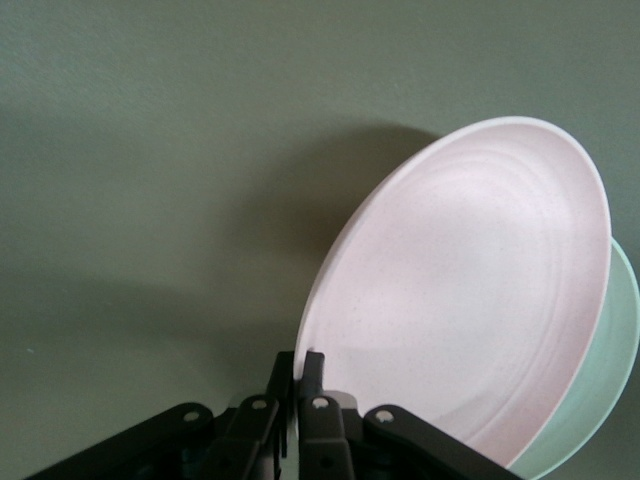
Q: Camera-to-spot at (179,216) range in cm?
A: 20.1
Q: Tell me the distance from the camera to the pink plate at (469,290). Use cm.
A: 20.5
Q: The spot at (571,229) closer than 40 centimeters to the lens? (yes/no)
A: yes
